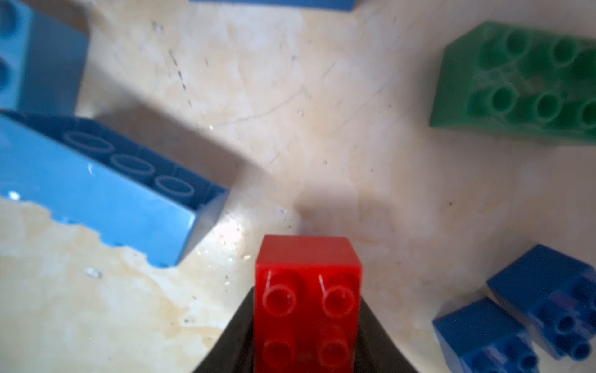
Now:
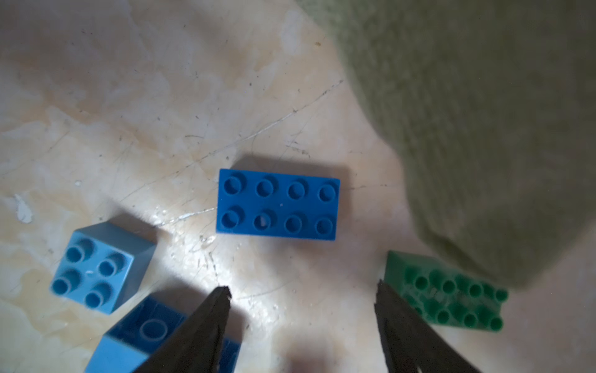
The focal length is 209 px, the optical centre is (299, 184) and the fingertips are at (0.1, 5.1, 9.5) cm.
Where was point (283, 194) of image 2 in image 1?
out of view
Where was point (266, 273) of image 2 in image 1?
[258, 83]
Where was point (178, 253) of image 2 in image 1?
[123, 51]
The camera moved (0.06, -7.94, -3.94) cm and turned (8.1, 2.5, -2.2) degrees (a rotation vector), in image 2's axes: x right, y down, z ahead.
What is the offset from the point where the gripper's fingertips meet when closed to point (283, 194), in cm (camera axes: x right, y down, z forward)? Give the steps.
Same point in image 1: out of view, so can't triangulate
Depth by eye ≈ 11.2 cm
Right of the camera = (x - centre x) · depth / focal length = (283 - 299) · 11.2 / 209 = -0.9 cm
Down from the camera = (y - centre y) · depth / focal length = (194 - 184) · 11.2 / 209 = 0.5 cm
From the fingertips = (right, down, depth) - fingertips = (-0.9, 0.5, 11.2) - (0.1, 5.1, 9.5) = (-1.0, -4.6, 1.7) cm
Between the fingers? no
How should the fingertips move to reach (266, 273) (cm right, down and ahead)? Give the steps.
Same point in image 1: (258, 83)
Lens distortion: small
Corrected for the turn = (258, 83) rotated by (-8.1, -2.5, 2.2) degrees = (254, 115)
Parallax in y = 115 - 273 = -158 px
Pixels from centre = 115 - 184 = -69 px
Depth = (focal length · move down - pixels from centre · move ahead) / parallax = (209 · (-7.94) - (-69) · (-3.94)) / (-158) = (-1659.46 - 271.86) / (-158) = -1931.32 / (-158) = 12.2 cm
Right of the camera ≈ -1.9 cm
Down from the camera ≈ 4.9 cm
From the fingertips = (right, down, depth) - fingertips = (-1.9, 4.9, 12.2) - (0.1, 5.1, 9.5) = (-2.0, -0.2, 2.7) cm
Between the fingers? no
